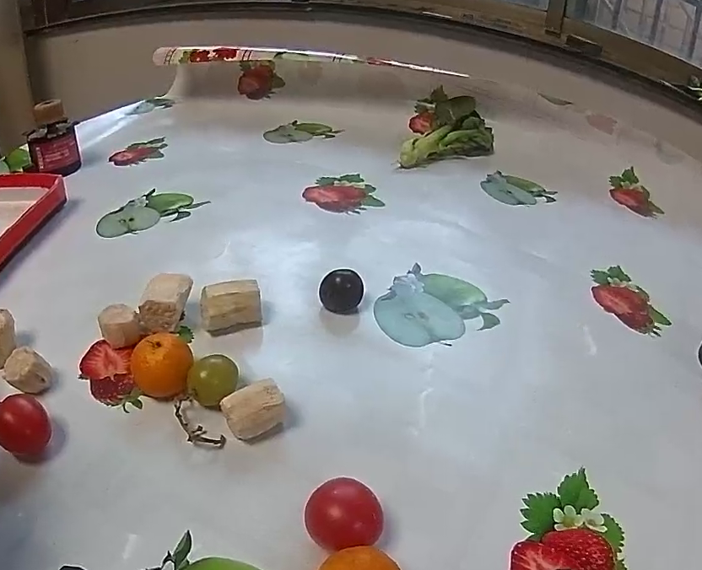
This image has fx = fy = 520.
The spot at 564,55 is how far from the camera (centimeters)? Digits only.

116.2

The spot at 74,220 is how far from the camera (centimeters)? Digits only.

43.1

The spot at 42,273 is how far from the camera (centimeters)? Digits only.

35.9

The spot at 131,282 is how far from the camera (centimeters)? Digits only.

34.9

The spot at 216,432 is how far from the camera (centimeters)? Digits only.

24.5

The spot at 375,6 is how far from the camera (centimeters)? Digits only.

130.7

